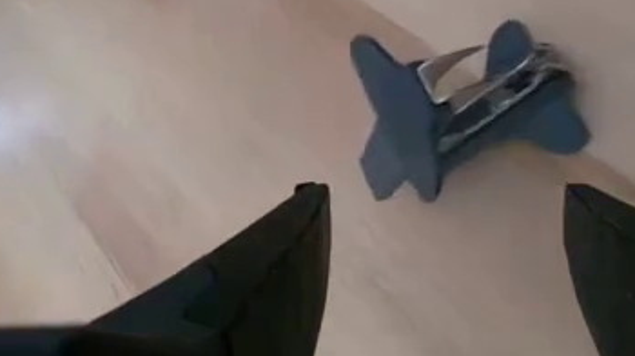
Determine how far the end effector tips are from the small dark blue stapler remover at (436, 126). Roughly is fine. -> 2 centimeters
